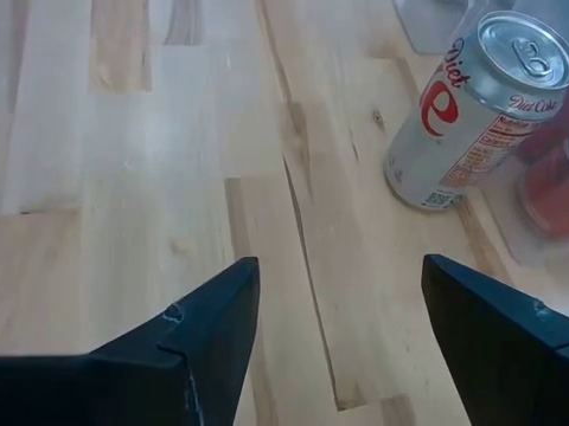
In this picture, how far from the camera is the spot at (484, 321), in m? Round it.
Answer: roughly 0.08 metres
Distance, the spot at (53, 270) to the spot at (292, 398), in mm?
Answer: roughly 154 millimetres
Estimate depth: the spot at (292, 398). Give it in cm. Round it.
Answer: roughly 21 centimetres
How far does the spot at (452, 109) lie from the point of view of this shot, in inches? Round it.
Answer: roughly 8 inches
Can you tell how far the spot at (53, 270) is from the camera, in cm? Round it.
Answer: roughly 23 centimetres
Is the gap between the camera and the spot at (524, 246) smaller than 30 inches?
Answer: yep
